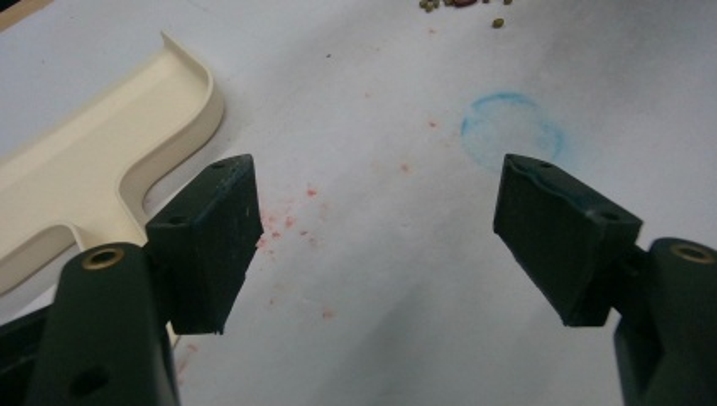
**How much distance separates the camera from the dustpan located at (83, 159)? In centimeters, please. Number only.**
21.3

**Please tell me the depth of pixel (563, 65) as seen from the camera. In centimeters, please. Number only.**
18.7

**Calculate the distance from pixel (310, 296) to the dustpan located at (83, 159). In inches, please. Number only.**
6.6

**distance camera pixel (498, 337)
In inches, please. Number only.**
5.1

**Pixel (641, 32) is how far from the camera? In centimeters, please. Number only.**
18.8

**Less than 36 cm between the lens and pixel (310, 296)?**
Yes

